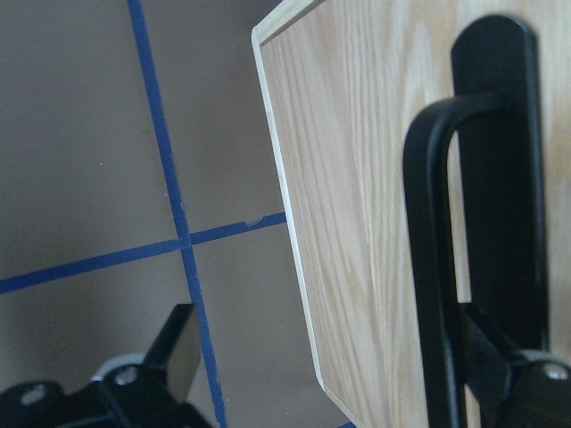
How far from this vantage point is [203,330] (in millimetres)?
360

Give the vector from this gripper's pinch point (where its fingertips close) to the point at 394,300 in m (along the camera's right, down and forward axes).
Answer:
(0.049, 0.014, 0.090)

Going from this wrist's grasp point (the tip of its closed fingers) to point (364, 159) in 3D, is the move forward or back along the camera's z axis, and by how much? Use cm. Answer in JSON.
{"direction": "forward", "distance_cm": 7.8}

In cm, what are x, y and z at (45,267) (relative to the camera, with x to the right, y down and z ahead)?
(-18.1, 4.1, 30.5)

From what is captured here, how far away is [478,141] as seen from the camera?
5.95 inches

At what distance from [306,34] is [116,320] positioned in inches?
10.07

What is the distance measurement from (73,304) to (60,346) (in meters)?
0.03

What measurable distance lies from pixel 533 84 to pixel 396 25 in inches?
3.00

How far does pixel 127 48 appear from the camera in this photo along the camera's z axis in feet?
1.01

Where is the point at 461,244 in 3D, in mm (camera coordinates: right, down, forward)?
(68, 13, 168)

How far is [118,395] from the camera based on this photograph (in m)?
0.09

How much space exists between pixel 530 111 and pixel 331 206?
16.9cm

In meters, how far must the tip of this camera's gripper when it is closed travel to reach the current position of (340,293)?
0.16

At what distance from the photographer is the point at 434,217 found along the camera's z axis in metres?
0.13

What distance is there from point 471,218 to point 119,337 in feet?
0.94

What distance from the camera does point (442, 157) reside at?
0.413 ft

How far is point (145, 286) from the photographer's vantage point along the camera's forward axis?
335 mm

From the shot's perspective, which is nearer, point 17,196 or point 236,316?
point 17,196

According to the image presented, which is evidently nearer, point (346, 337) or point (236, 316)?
point (346, 337)

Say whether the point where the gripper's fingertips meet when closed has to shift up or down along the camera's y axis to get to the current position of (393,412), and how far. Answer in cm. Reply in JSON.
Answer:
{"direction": "down", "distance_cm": 10.0}

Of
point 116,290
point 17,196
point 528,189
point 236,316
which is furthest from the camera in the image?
point 236,316

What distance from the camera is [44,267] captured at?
0.30 meters

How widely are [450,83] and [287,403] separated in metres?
0.34

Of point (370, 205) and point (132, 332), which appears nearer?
point (370, 205)

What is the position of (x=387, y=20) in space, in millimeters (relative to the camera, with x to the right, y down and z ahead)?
(44, -89, 191)

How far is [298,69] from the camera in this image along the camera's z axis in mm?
284

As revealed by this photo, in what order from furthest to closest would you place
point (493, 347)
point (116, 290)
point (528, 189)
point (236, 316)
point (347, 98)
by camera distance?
point (236, 316), point (116, 290), point (347, 98), point (528, 189), point (493, 347)
